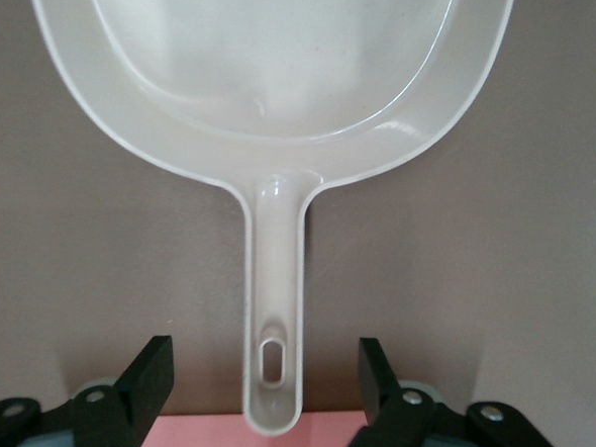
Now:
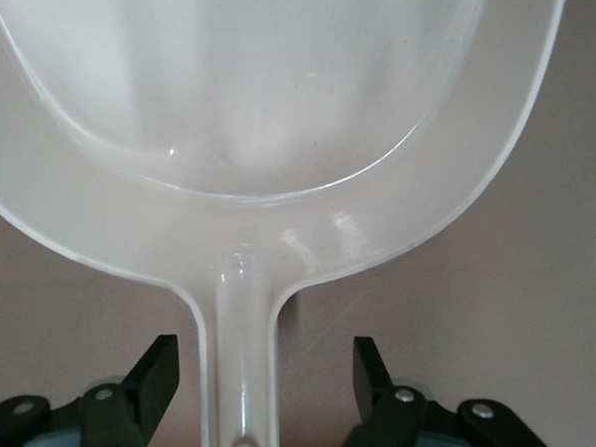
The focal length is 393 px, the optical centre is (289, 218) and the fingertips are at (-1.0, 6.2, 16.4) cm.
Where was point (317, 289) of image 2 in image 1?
[328, 222]
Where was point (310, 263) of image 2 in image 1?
[327, 175]
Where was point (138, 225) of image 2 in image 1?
[196, 150]
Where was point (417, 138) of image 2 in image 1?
[410, 92]
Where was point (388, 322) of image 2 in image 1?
[385, 253]
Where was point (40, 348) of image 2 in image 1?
[93, 267]
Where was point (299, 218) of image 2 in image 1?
[317, 151]
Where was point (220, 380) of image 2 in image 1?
[258, 267]
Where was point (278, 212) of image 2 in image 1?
[301, 148]
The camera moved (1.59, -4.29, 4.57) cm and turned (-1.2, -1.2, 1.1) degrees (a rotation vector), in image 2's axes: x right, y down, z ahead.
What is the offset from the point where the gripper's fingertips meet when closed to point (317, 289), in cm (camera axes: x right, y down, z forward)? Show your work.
Same point in image 1: (328, 222)
Lens distortion: small
Corrected for the turn = (328, 222) rotated by (1.2, 1.2, -1.1) degrees = (336, 213)
Shift in y = 213 − 289 = -76 px
Pixels from centre = 213 − 218 = -5 px
Depth = (focal length × move down − pixels from centre × move ahead) / shift = (393 × (-4.29) − (-5) × 4.57) / (-76) = (-1685.97 − (-22.85)) / (-76) = -1663.12 / (-76) = 21.9 cm
Right of the camera = (x − centre x) × depth / focal length = (317 − 289) × 21.9 / 393 = 1.6 cm
Down from the camera = (y − centre y) × depth / focal length = (289 − 218) × 21.9 / 393 = 4.0 cm
From the fingertips = (right, down, depth) − fingertips = (1.6, 4.0, 21.9) − (-1.0, 6.2, 16.4) = (2.6, -2.2, 5.5) cm
Between the fingers? no
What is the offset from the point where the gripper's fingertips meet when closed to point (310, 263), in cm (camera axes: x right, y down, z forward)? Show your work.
Same point in image 1: (327, 175)
Lens distortion: small
Corrected for the turn = (327, 175) rotated by (1.2, 1.2, -1.1) degrees = (335, 166)
Shift in y = 166 − 263 = -97 px
Pixels from centre = 166 − 218 = -52 px
Depth = (focal length × move down − pixels from centre × move ahead) / shift = (393 × (-4.29) − (-52) × 4.57) / (-97) = (-1685.97 − (-237.64)) / (-97) = -1448.33 / (-97) = 14.9 cm
Right of the camera = (x − centre x) × depth / focal length = (310 − 289) × 14.9 / 393 = 0.8 cm
Down from the camera = (y − centre y) × depth / focal length = (263 − 218) × 14.9 / 393 = 1.7 cm
From the fingertips = (right, down, depth) − fingertips = (0.8, 1.7, 14.9) − (-1.0, 6.2, 16.4) = (1.8, -4.5, -1.5) cm
Between the fingers? no
